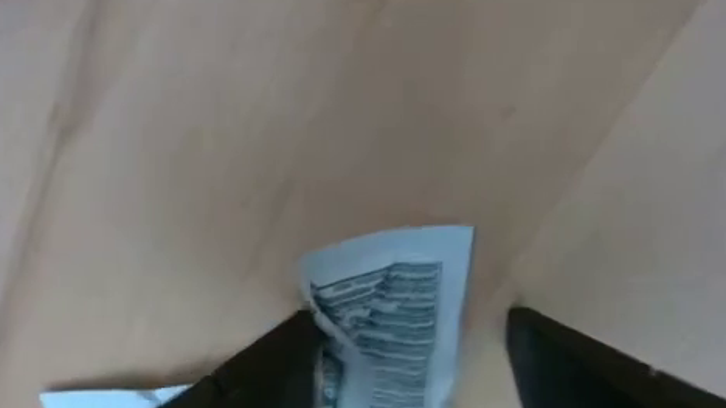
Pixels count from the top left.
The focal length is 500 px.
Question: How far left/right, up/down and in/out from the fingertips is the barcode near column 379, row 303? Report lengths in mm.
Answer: 7 mm left / 8 mm up / 4 mm back

